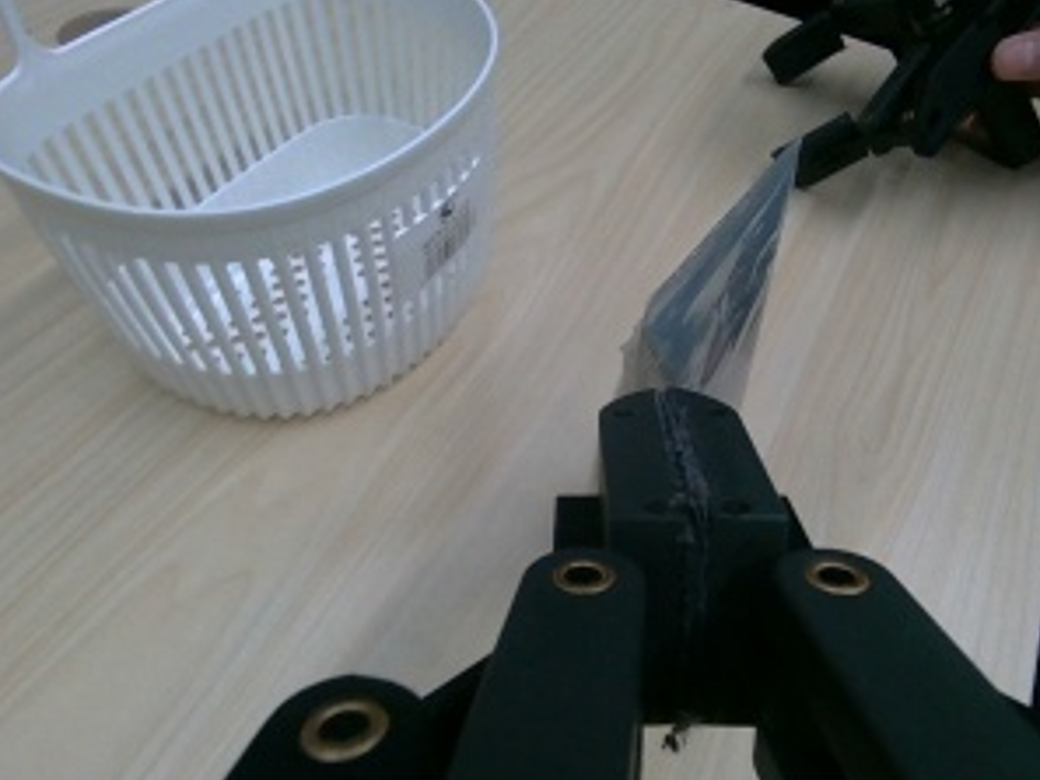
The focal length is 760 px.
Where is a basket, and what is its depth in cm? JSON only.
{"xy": [236, 148], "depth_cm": 29.6}
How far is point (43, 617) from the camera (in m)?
0.225
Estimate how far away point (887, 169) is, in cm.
39.8
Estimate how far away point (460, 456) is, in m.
0.271
